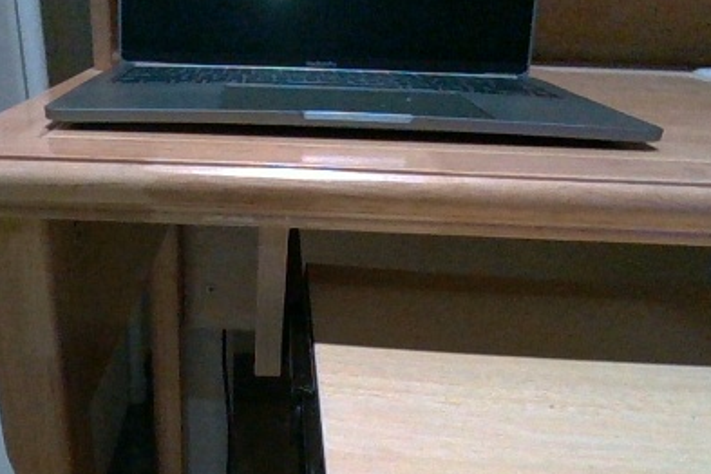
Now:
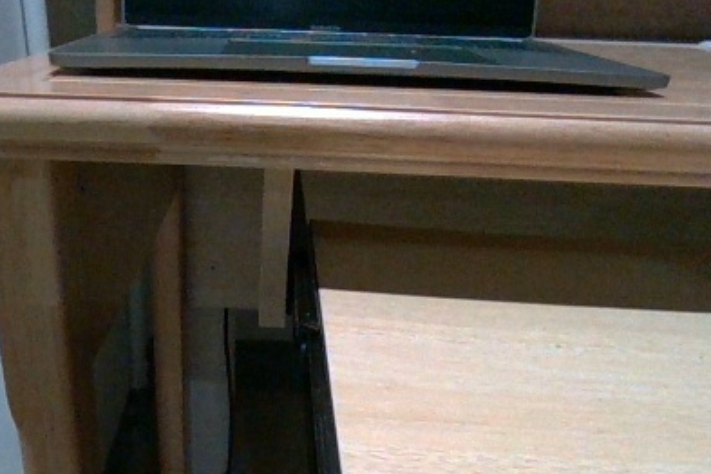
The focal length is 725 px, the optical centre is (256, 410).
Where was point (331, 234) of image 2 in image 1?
[329, 282]
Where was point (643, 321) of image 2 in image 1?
[636, 376]
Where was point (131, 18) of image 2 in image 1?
[127, 54]
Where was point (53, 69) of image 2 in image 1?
[49, 122]
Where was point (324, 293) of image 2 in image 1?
[320, 350]
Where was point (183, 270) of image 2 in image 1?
[181, 292]
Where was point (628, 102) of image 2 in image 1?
[622, 157]
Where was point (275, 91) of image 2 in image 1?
[270, 148]
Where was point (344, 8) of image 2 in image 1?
[340, 43]
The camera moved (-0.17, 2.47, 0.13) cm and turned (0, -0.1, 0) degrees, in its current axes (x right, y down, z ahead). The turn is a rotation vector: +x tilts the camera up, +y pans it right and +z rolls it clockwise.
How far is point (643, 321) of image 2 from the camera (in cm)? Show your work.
Same point in image 1: (636, 376)
Lens distortion: small
With the camera's turn undone = (636, 376) rotated by (0, 0.1, 0) degrees = (638, 376)
Disparity in y = 376 - 321 = 55 px
Pixels from centre = 376 - 410 = -34 px
Depth = (focal length · move down - pixels from centre · move ahead) / disparity = (725 · 2.47 - (-34) · 0.13) / 55 = (1790.75 - (-4.42)) / 55 = 1795.17 / 55 = 32.6 cm
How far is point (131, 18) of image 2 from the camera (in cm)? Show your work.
Same point in image 1: (127, 54)
Lens distortion: small
With the camera's turn undone = (127, 54) rotated by (0, 0.1, 0) degrees = (128, 54)
Disparity in y = 54 - 18 = 36 px
Pixels from centre = 54 - 410 = -356 px
Depth = (focal length · move down - pixels from centre · move ahead) / disparity = (725 · 2.47 - (-356) · 0.13) / 36 = (1790.75 - (-46.28)) / 36 = 1837.03 / 36 = 51.0 cm
